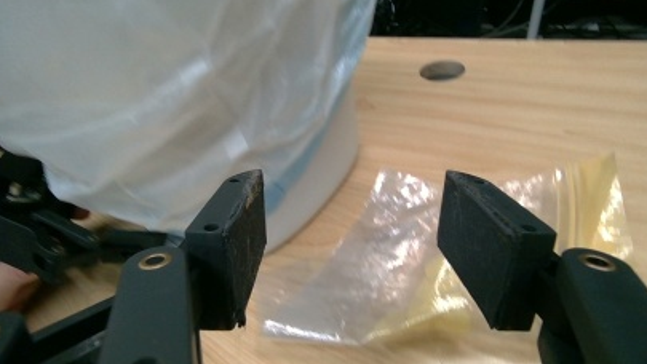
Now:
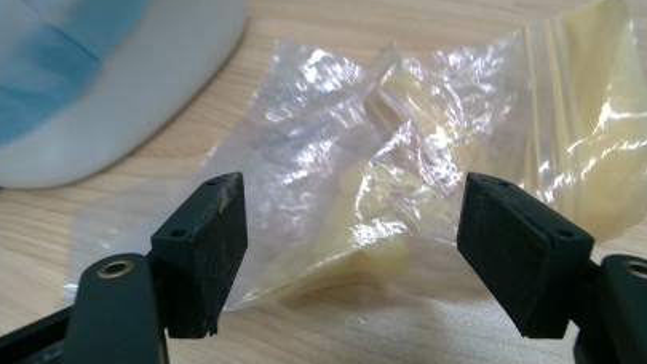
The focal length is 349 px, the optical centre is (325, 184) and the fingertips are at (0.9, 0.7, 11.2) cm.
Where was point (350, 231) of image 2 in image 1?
[431, 303]
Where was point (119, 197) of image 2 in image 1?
[281, 270]
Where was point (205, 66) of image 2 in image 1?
[334, 185]
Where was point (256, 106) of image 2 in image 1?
[366, 212]
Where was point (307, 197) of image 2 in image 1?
[403, 278]
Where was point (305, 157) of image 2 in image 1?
[401, 250]
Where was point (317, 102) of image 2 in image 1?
[408, 212]
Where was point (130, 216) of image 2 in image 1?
[290, 283]
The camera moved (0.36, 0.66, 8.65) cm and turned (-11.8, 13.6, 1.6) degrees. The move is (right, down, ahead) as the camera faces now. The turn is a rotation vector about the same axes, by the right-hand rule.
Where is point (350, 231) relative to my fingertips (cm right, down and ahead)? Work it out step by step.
In image 1: (431, 303)
Lens distortion: small
Corrected for the turn = (431, 303) rotated by (11.8, -13.6, -1.6) degrees = (344, 222)
Shift in y = 222 - 231 = -9 px, too small to triangulate
Estimated depth ≈ 11.4 cm
Right of the camera = (x - centre x) * depth / focal length = (350 - 325) * 11.4 / 349 = 0.8 cm
Down from the camera = (y - centre y) * depth / focal length = (231 - 184) * 11.4 / 349 = 1.5 cm
Offset = (right, down, depth) - fingertips = (0.8, 1.5, 11.4) - (0.9, 0.7, 11.2) = (-0.1, 0.8, 0.2) cm
Between the fingers? yes
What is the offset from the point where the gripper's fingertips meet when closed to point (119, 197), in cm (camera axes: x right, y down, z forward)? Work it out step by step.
In image 1: (281, 270)
Lens distortion: small
Corrected for the turn = (281, 270) rotated by (11.8, -13.6, -1.6) degrees = (197, 201)
Shift in x = 197 - 119 = 78 px
Pixels from centre = 197 - 325 = -128 px
Depth = (focal length * move right - pixels from centre * move ahead) / shift = (349 * 0.36 - (-128) * 8.65) / 78 = (125.64 - (-1107.2)) / 78 = 1232.84 / 78 = 15.8 cm
Right of the camera = (x - centre x) * depth / focal length = (119 - 325) * 15.8 / 349 = -9.3 cm
Down from the camera = (y - centre y) * depth / focal length = (197 - 184) * 15.8 / 349 = 0.6 cm
Offset = (right, down, depth) - fingertips = (-9.3, 0.6, 15.8) - (0.9, 0.7, 11.2) = (-10.2, -0.1, 4.6) cm
Between the fingers? no
